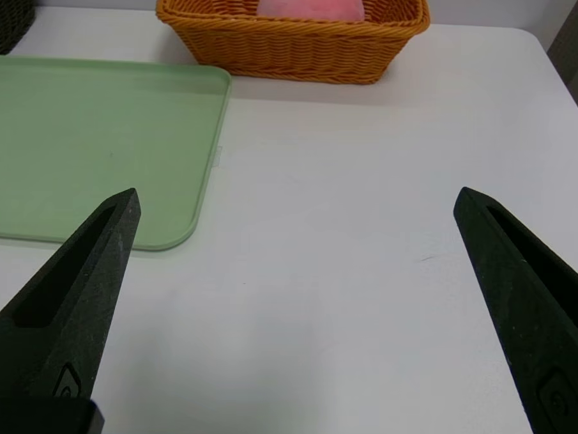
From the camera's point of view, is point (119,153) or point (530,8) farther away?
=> point (530,8)
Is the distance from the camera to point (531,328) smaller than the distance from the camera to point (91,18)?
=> Yes
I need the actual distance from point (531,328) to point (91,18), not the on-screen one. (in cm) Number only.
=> 69
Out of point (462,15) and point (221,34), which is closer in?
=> point (221,34)
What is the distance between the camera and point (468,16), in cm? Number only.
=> 60
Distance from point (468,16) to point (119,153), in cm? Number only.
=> 51
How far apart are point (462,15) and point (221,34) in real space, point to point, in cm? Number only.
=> 37
